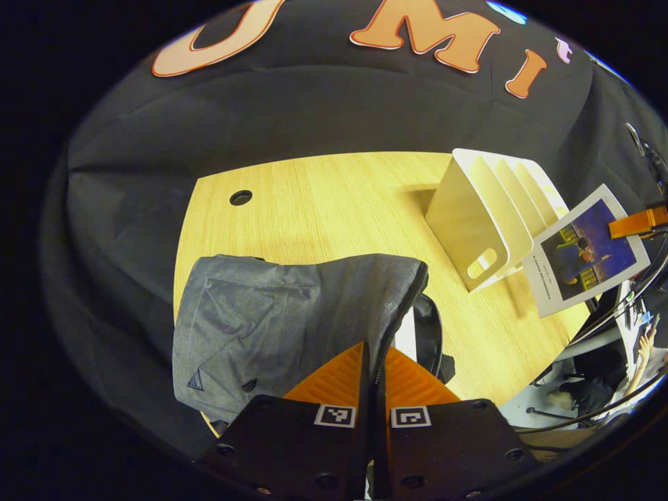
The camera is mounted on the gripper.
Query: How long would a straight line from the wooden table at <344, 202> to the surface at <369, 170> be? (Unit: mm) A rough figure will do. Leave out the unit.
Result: 161
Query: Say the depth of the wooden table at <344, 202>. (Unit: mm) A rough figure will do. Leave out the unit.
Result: 484
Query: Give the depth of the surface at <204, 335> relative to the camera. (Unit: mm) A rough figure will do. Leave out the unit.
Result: 269
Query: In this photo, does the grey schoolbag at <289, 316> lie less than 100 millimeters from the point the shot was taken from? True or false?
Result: false
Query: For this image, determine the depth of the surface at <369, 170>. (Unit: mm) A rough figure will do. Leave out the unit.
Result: 559
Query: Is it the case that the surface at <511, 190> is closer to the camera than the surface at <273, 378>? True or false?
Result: false
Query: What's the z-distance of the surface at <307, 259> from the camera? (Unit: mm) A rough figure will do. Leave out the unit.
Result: 399
